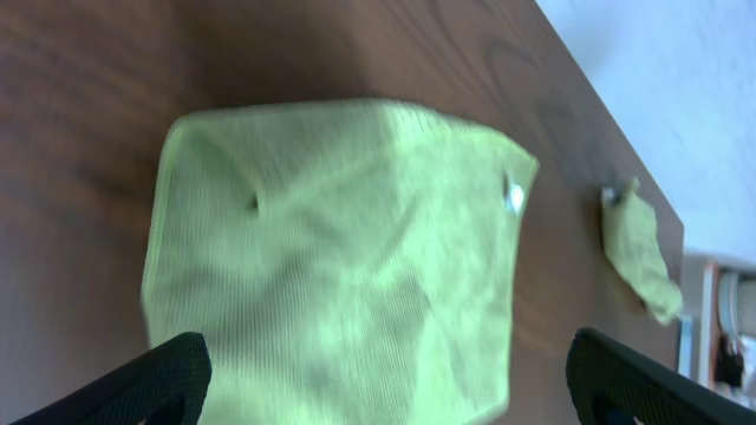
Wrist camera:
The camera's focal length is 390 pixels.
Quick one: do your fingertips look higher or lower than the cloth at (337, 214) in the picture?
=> Lower.
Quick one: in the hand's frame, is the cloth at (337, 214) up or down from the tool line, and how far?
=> 2.8 centimetres down.
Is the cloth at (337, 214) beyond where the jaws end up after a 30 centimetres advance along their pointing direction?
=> No.
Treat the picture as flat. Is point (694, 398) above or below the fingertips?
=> Below.
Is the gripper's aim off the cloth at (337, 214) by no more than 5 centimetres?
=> Yes.
